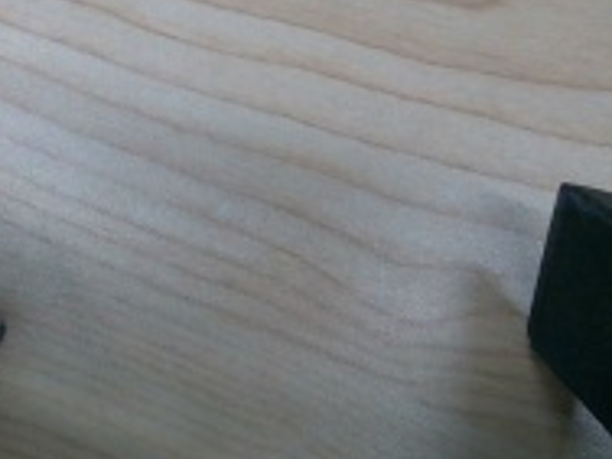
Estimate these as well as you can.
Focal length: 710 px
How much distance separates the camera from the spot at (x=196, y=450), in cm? 9.5
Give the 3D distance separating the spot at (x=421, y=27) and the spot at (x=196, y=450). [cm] 8.3
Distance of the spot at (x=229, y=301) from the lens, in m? 0.104
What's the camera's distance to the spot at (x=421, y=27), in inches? 5.2
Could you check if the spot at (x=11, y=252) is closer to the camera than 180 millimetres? Yep.
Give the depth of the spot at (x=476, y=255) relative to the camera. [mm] 114
